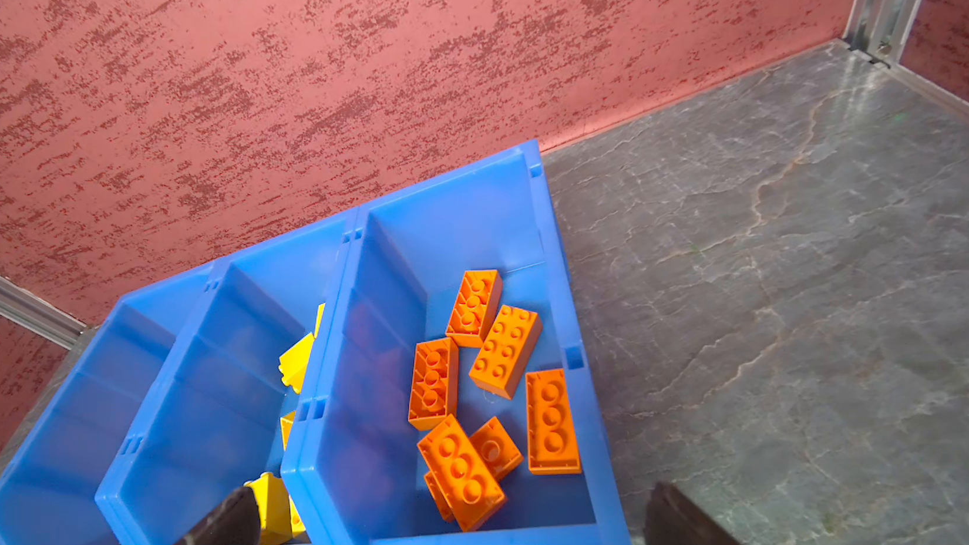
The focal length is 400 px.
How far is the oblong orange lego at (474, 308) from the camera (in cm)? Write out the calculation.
True size ~ 7.0 cm
Edges: (463, 346), (487, 270)
Size in the image = sqrt((487 - 463)**2 + (346 - 270)**2) = 80 px
Depth = focal length * true size / size in the image = 400 * 7.0 / 80 = 35.0 cm
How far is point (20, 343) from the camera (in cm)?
66.8
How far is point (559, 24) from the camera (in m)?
0.394
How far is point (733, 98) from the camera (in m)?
0.389
